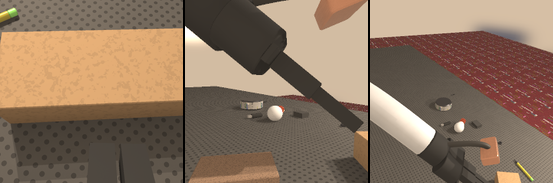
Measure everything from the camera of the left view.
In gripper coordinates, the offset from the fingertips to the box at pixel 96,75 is 1.3 centimetres left, 1.3 centimetres up and 7.4 centimetres forward.
